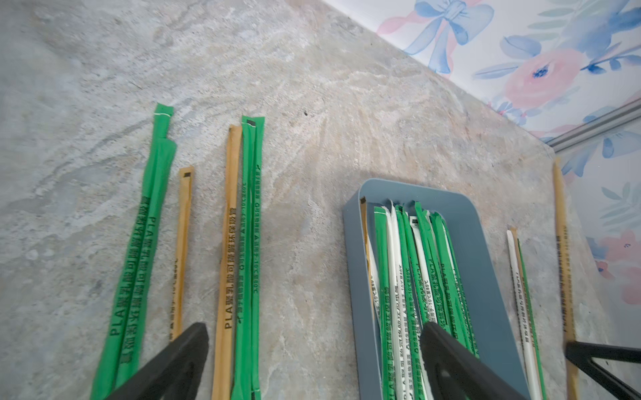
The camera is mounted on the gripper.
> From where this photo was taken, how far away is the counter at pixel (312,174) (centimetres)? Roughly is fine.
25 cm
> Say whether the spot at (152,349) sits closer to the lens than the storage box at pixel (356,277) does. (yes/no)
yes
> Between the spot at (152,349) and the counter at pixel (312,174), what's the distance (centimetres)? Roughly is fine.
19 cm
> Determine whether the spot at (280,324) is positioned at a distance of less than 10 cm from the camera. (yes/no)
no
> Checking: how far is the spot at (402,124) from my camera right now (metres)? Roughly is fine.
0.35 m
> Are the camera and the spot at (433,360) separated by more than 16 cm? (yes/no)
no
